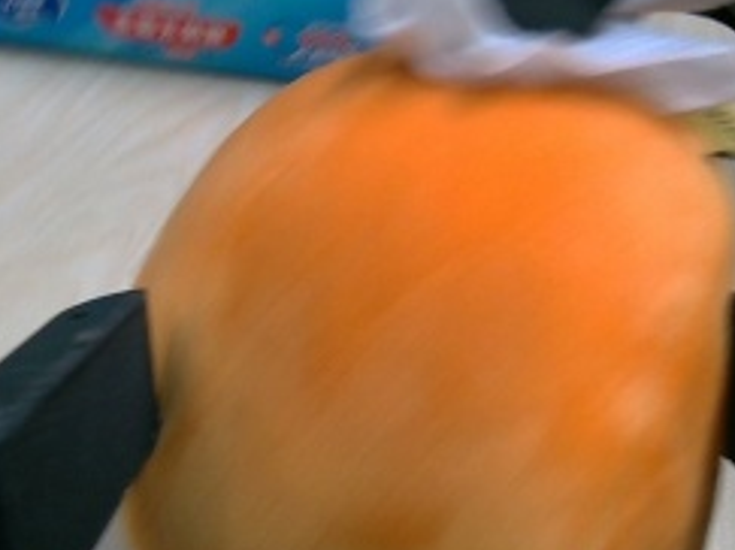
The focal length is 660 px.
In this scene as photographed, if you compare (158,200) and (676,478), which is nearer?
(676,478)

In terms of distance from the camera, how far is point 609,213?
0.091 metres

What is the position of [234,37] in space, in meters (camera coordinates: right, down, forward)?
(-0.057, -0.102, 0.281)

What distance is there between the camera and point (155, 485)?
0.090 metres

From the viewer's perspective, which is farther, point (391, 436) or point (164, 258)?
point (164, 258)

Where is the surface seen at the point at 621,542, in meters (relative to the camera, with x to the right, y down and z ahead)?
(0.028, 0.029, 0.071)

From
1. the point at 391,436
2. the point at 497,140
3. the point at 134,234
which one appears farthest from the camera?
the point at 134,234

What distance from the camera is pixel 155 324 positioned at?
96mm

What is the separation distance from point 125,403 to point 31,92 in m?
0.247

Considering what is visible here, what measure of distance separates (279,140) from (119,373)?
0.044 m

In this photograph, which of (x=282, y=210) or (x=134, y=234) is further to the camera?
(x=134, y=234)

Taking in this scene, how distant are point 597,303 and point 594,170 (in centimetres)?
2.1

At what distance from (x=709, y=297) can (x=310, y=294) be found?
2.07 inches

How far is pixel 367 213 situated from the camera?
0.092m

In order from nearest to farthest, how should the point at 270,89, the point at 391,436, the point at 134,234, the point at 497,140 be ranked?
the point at 391,436
the point at 497,140
the point at 134,234
the point at 270,89

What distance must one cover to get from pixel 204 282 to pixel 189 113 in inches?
8.25

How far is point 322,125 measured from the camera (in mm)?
100

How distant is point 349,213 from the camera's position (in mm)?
93

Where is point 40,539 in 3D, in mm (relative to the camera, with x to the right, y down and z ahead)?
(-31, 25, 63)

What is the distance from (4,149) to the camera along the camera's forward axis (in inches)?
9.94

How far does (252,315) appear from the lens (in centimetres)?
8.6

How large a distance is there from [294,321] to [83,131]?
0.219 meters

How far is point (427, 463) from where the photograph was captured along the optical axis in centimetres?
7.2
